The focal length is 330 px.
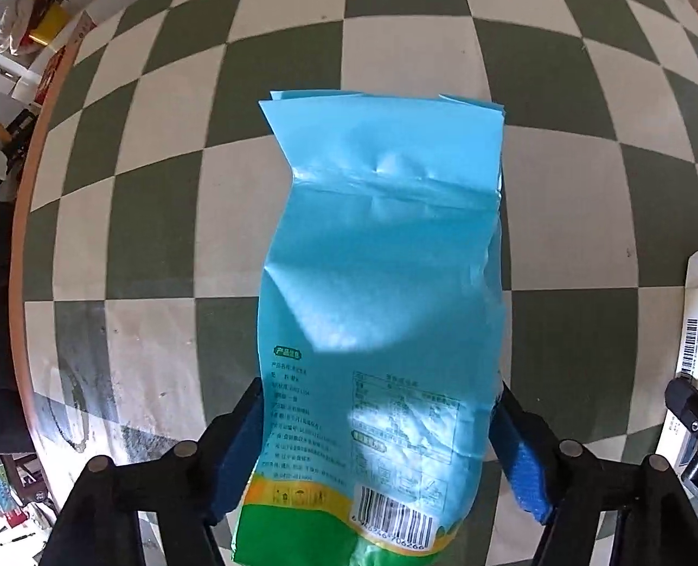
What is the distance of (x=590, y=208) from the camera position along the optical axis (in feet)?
0.483

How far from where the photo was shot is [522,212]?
153mm

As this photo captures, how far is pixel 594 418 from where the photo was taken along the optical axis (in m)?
0.141

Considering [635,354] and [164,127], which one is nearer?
[635,354]

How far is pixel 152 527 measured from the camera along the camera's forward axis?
0.183m

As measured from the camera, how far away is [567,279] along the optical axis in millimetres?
148

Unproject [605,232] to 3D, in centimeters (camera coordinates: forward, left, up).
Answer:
(14.5, -14.3, 3.0)

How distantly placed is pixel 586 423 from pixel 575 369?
3.6 cm

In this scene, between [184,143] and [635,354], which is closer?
[635,354]

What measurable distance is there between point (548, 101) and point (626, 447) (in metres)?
0.224

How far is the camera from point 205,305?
181 millimetres

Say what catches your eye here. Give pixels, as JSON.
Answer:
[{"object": "light blue snack bag", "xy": [382, 304]}, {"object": "checkered tablecloth", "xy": [156, 184]}]

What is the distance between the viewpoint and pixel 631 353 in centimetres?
13.9

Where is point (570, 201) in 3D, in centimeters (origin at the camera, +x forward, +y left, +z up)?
(14.9, -12.0, 4.6)

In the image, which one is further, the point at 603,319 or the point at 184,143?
the point at 184,143

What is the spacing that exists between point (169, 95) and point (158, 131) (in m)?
0.031

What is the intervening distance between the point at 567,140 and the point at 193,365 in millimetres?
258

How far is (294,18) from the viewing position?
17.8 centimetres
